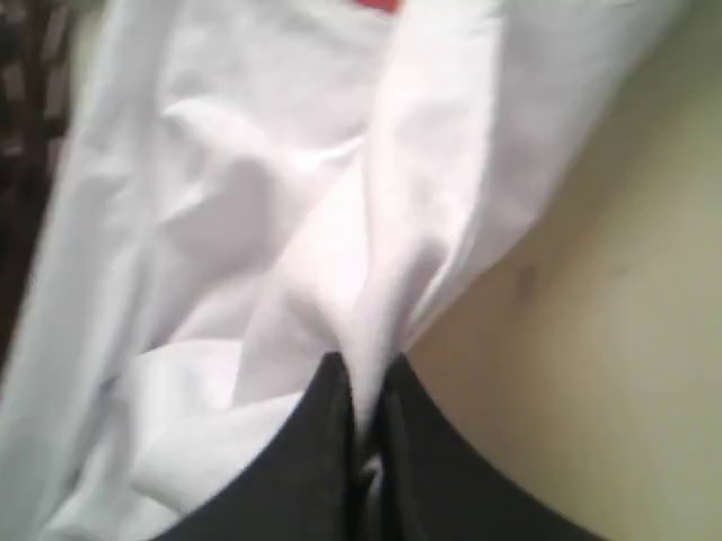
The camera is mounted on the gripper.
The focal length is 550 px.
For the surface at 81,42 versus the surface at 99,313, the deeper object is the surface at 81,42.
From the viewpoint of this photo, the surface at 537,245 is 21.1 cm away.
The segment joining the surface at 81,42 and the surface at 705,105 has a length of 30.4 cm.
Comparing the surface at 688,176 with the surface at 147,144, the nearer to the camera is the surface at 688,176.
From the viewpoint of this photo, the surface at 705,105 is 19.7 cm away.
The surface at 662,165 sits 20.0 cm from the camera.
